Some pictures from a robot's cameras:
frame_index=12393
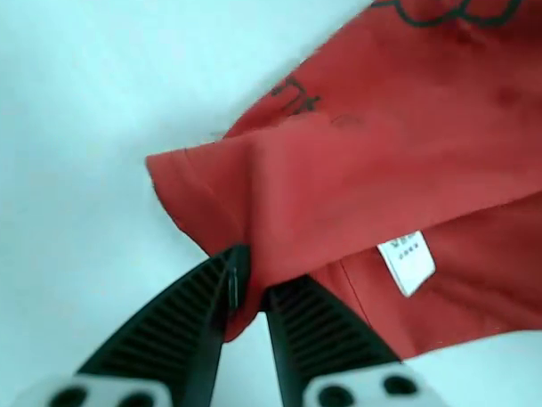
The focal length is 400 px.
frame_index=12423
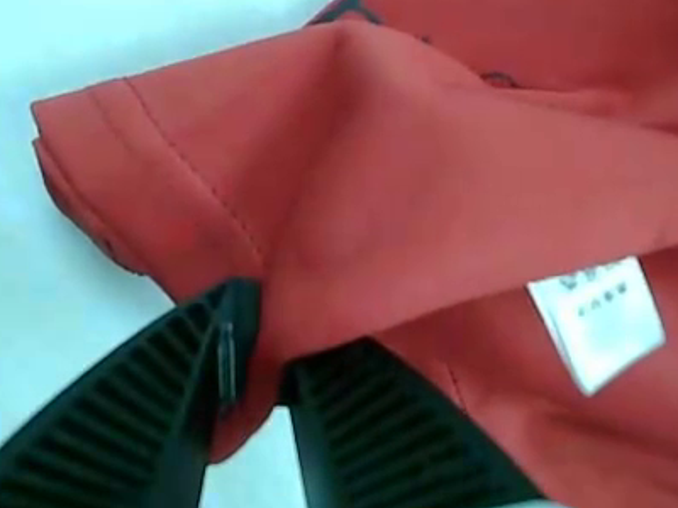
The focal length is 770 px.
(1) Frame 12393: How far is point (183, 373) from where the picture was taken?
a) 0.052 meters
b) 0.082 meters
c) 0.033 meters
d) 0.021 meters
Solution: b)
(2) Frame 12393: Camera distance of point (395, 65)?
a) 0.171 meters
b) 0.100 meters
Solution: a)
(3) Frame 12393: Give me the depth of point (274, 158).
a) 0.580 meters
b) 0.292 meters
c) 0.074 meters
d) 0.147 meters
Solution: d)
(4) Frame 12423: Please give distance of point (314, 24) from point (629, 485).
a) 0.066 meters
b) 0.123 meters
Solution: b)
